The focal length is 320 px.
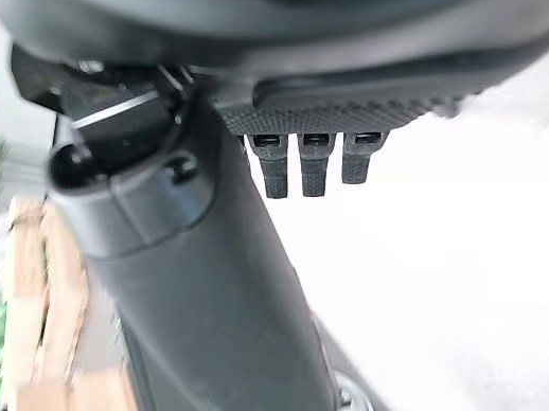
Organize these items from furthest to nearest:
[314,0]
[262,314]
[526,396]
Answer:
1. [526,396]
2. [262,314]
3. [314,0]

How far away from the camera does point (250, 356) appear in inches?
2.52

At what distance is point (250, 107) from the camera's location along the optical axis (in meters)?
0.069

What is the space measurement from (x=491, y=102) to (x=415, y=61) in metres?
0.556

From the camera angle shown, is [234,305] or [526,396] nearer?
[234,305]

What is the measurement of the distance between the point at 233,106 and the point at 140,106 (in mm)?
22

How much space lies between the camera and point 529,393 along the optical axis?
1.400 ft

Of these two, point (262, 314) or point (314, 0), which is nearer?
point (314, 0)

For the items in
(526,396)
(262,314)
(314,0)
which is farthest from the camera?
(526,396)

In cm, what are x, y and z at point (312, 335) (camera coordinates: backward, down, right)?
(-7.6, 3.2, 0.9)

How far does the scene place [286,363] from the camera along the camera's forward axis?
2.70 inches

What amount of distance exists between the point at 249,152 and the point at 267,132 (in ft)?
0.319

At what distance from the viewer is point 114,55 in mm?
48

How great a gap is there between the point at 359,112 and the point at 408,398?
2.057 feet

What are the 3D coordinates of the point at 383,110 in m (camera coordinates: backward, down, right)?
(-0.074, -0.021, 0.025)

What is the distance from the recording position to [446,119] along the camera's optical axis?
21.53 inches

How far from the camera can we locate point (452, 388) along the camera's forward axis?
495 millimetres

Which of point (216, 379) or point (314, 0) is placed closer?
point (314, 0)

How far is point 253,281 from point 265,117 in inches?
1.59

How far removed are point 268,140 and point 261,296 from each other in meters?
0.073

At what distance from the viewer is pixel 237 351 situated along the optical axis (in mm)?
63

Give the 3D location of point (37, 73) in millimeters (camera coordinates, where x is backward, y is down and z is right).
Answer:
(-51, -21, -37)

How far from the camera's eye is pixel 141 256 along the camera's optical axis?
0.053 meters
